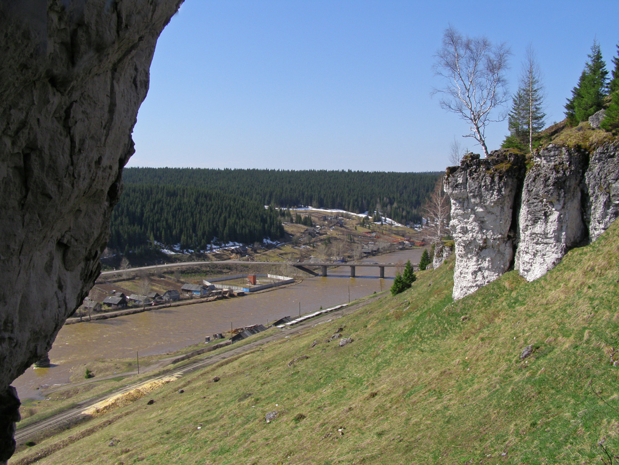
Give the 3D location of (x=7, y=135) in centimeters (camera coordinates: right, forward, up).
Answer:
(-383, 546, 123)

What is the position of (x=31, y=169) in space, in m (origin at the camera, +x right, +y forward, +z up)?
(-3.87, 5.97, 0.88)

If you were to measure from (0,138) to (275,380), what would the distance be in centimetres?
1922

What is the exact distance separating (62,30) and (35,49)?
0.50 meters

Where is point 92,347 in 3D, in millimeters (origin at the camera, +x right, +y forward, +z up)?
(-26174, 51750, -13816)

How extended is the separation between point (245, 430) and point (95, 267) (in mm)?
10906

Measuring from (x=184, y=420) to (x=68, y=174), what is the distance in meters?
17.2

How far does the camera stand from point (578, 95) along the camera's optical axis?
110 ft

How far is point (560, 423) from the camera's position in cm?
976

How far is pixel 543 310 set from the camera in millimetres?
15820

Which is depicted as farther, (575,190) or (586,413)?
(575,190)

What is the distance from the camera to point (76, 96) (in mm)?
6320

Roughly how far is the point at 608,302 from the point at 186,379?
84.8ft

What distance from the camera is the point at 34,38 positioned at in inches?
197

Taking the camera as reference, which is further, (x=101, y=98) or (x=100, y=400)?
(x=100, y=400)

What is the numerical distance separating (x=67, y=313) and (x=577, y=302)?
49.6 feet

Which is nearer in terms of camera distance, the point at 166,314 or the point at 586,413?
the point at 586,413

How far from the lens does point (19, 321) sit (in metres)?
6.79

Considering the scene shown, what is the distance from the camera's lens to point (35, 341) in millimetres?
7344

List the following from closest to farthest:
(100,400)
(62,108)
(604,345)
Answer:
(62,108) → (604,345) → (100,400)

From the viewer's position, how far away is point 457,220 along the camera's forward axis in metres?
22.0

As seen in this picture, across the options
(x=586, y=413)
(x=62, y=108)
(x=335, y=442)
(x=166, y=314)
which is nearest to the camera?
(x=62, y=108)

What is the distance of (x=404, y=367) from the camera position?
1795 centimetres
